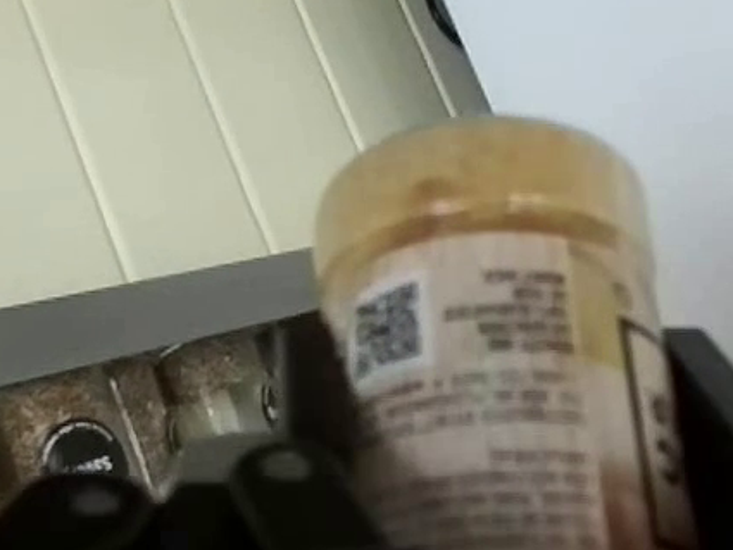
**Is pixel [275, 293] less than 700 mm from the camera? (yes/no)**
Yes

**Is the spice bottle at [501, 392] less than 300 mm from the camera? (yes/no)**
Yes

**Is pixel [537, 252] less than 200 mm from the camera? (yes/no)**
Yes

